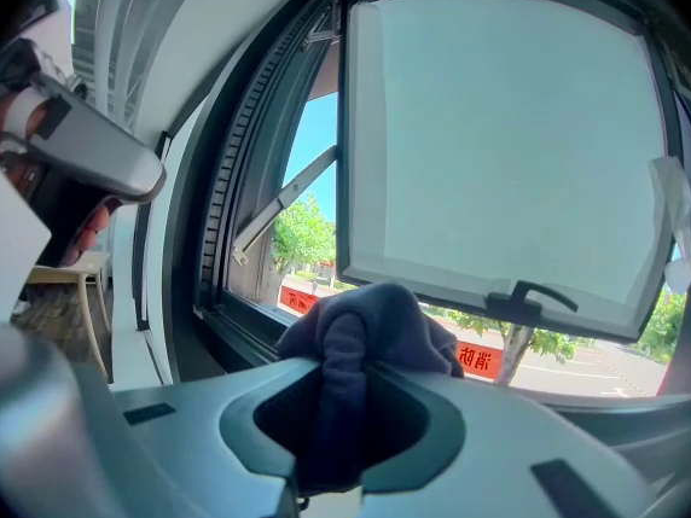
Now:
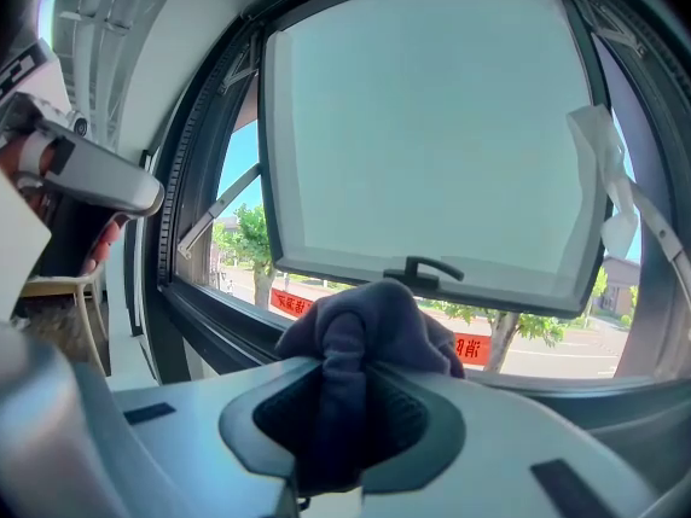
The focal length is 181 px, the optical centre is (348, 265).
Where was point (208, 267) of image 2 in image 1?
[263, 276]
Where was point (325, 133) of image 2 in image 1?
[431, 125]
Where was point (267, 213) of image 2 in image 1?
[339, 209]
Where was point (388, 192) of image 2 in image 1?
[503, 207]
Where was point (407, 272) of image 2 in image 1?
[513, 297]
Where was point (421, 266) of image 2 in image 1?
[530, 292]
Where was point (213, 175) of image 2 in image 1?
[281, 154]
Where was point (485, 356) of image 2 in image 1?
[495, 369]
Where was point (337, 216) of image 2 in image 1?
[436, 226]
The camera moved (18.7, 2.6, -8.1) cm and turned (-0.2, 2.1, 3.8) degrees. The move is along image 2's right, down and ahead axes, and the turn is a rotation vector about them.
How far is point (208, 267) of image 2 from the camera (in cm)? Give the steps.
Same point in image 1: (263, 276)
Lens distortion: too large to triangulate
Estimated depth ≈ 38.6 cm
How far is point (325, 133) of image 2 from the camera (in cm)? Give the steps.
Same point in image 1: (431, 125)
Lens distortion: too large to triangulate
Estimated depth ≈ 37.4 cm
